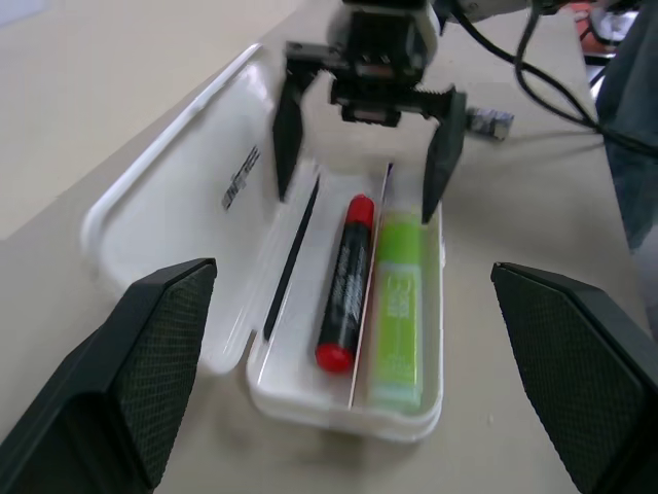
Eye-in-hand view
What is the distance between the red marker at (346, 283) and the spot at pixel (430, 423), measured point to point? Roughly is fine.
Roughly 8 centimetres
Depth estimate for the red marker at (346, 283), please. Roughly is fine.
Roughly 22 centimetres
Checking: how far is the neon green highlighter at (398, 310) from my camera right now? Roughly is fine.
Roughly 21 centimetres
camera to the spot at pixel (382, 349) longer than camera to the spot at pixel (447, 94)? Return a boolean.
False
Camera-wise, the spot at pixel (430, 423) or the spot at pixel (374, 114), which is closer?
The spot at pixel (430, 423)
